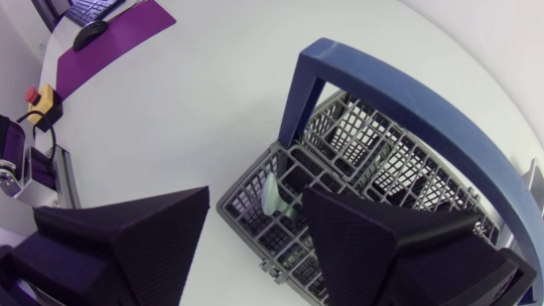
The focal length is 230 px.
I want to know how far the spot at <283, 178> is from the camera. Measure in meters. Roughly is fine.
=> 0.15
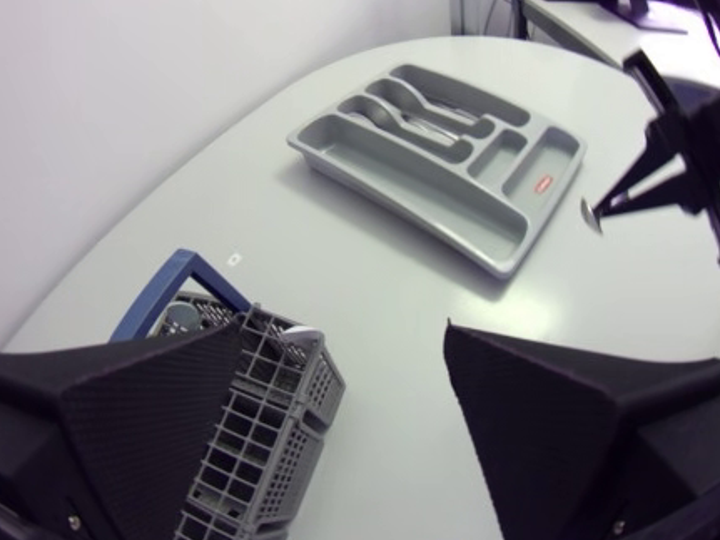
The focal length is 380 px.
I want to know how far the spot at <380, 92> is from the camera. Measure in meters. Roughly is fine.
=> 0.59
